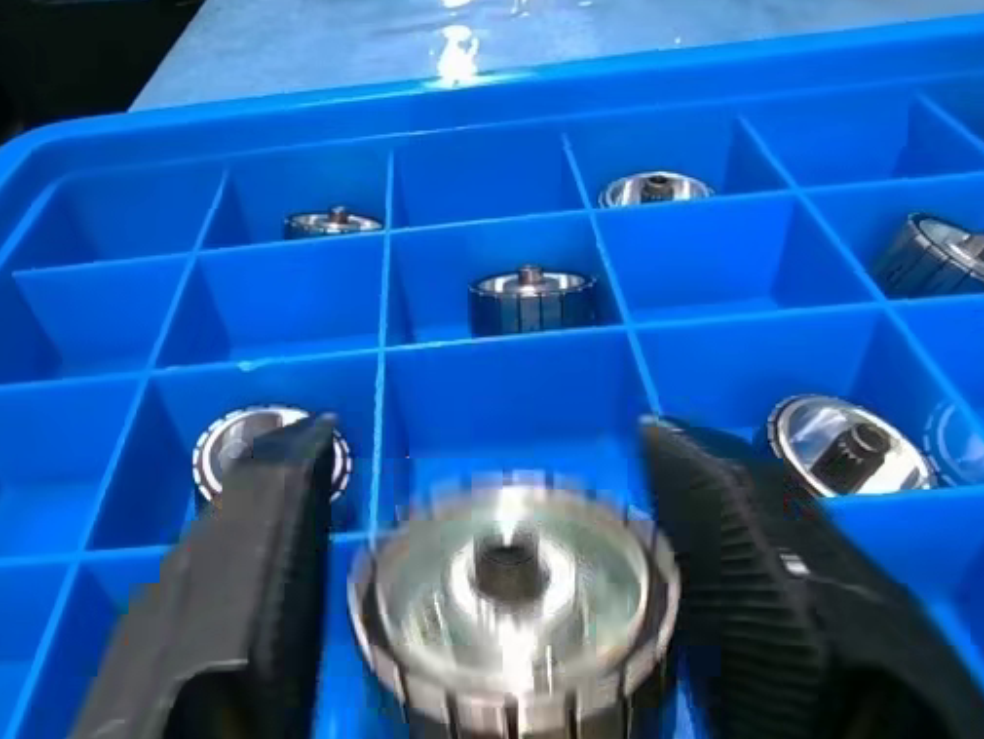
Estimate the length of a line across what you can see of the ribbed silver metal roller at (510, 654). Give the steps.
Physical size ≈ 3.1 cm
Opposite edges: (363, 654), (673, 654)
Size in the image = 673 - 363 = 310 px
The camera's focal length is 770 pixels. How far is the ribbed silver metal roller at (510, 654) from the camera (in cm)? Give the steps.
Distance from the camera = focal length * physical size / size in the image = 770 * 3.1 / 310 = 7.7 cm
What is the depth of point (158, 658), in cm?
6.1
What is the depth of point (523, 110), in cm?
21.9
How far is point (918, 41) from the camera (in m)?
0.205
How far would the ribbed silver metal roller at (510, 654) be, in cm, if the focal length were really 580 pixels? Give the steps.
Distance from the camera = focal length * physical size / size in the image = 580 * 3.1 / 310 = 5.8 cm
